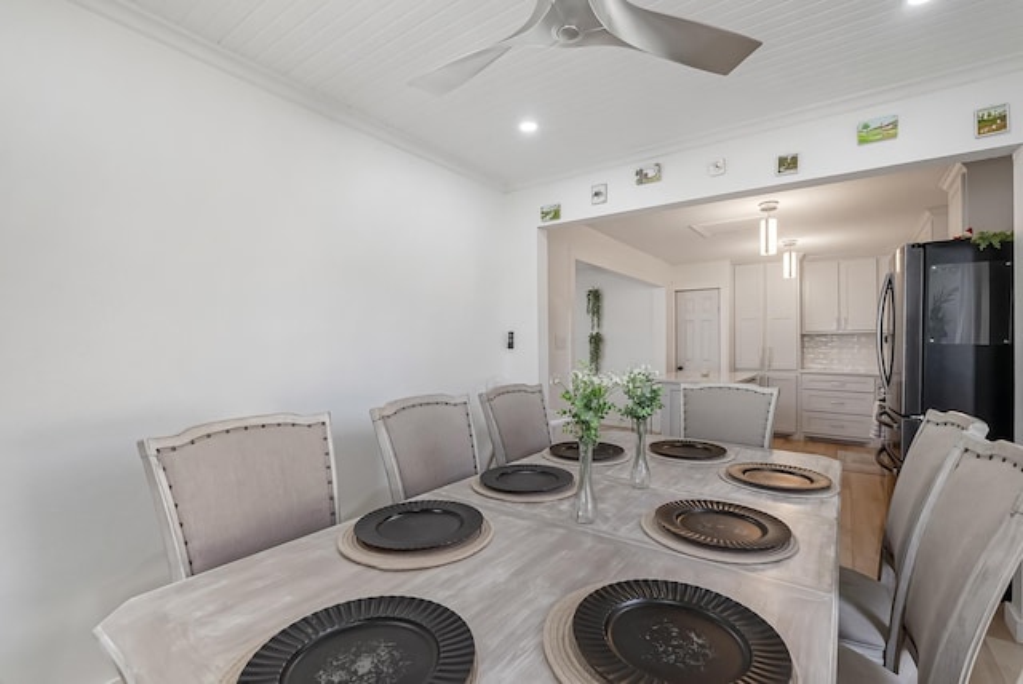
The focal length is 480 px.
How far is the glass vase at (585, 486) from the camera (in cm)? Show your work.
Edge pixels: (587, 439), (585, 524)
Actual size ≈ 22.7 cm
Size in the image = √((587 − 585)² + (524 − 439)²) = 85 px
Depth = focal length × actual size ÷ size in the image = 480 × 22.7 ÷ 85 = 128.2 cm
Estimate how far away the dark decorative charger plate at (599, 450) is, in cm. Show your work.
Edge pixels: (548, 451), (624, 452)
Actual size ≈ 32.7 cm
Size in the image = √((624 − 548)² + (452 − 451)²) = 76 px
Depth = focal length × actual size ÷ size in the image = 480 × 32.7 ÷ 76 = 206.5 cm
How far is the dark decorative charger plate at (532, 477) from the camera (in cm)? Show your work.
Edge pixels: (479, 479), (574, 479)
Actual size ≈ 33.0 cm
Size in the image = 574 − 479 = 95 px
Depth = focal length × actual size ÷ size in the image = 480 × 33.0 ÷ 95 = 166.7 cm
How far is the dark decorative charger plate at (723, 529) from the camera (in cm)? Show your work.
Edge pixels: (653, 514), (791, 538)
Actual size ≈ 37.2 cm
Size in the image = √((791 − 653)² + (538 − 514)²) = 140 px
Depth = focal length × actual size ÷ size in the image = 480 × 37.2 ÷ 140 = 127.5 cm
